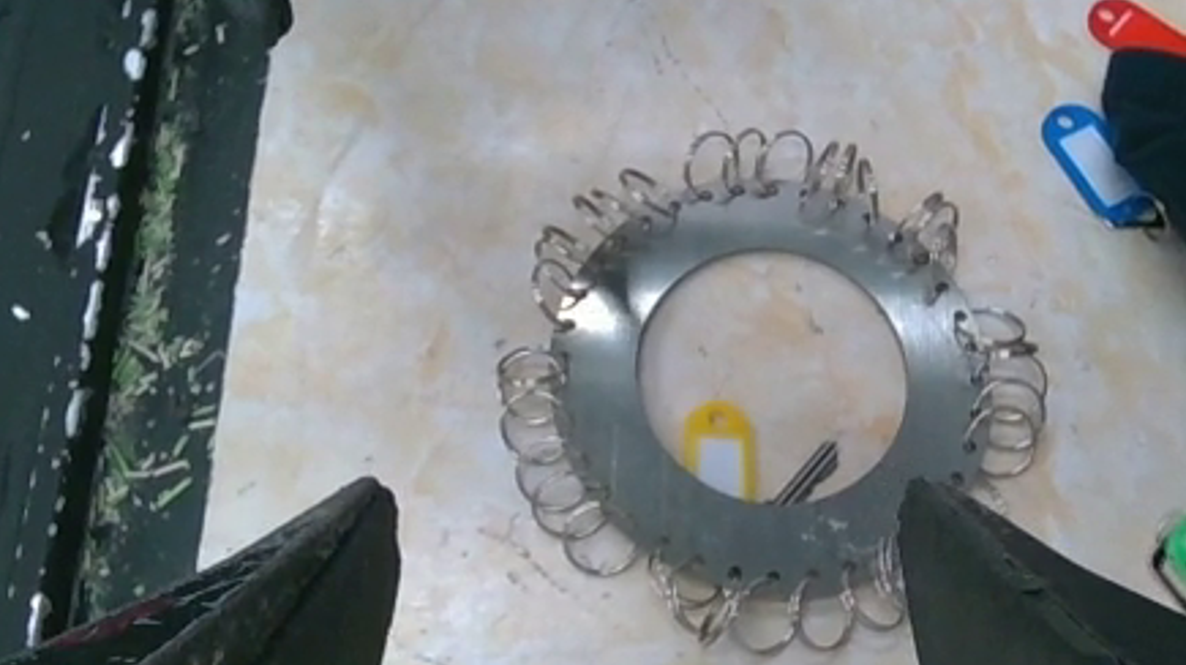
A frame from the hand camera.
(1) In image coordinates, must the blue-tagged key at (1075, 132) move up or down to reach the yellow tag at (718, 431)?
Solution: Down.
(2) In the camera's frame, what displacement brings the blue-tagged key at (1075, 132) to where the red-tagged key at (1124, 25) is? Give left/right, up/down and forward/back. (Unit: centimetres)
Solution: Right by 2.5 cm, up by 4.3 cm and forward by 1.7 cm.
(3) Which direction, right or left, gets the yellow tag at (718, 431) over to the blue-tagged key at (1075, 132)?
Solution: Right.
